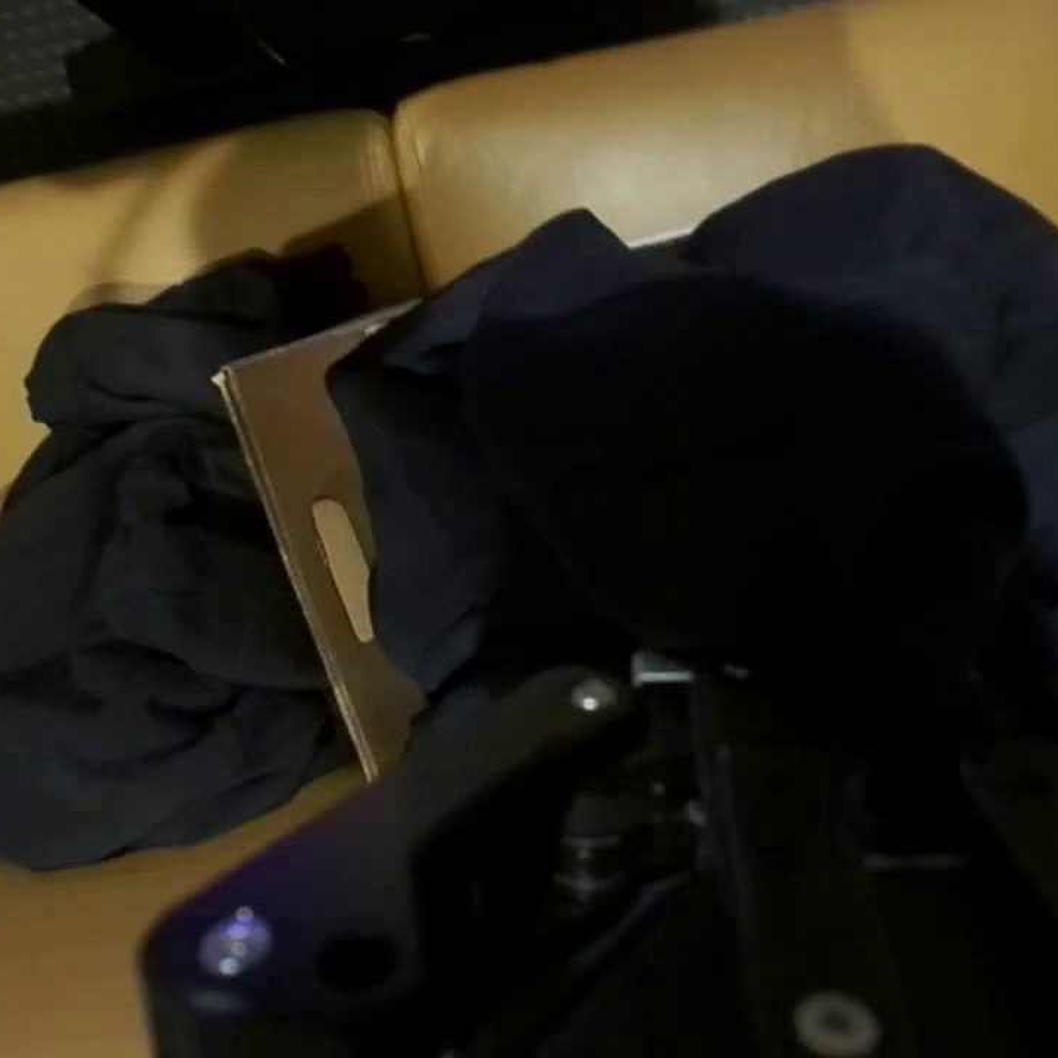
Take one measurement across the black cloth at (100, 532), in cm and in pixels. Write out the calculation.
True span ≈ 39.9 cm
Opposite edges: (89, 860), (109, 305)
Span in the image = √((109 - 89)² + (860 - 305)²) = 555 px
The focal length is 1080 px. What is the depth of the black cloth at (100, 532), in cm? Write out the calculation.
Depth = focal length × true span / span in the image = 1080 × 39.9 / 555 = 77.6 cm
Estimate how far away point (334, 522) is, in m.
0.737
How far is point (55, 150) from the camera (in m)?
1.277
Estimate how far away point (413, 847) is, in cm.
9.6
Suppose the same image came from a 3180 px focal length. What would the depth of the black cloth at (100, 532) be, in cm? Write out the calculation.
Depth = focal length × true span / span in the image = 3180 × 39.9 / 555 = 228.6 cm
